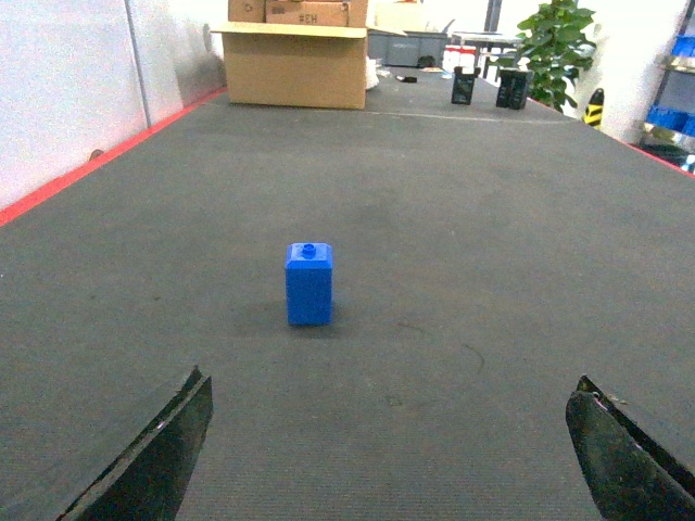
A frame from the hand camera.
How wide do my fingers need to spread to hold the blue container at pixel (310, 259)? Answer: 43 millimetres
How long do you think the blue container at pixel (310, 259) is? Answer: 82 millimetres
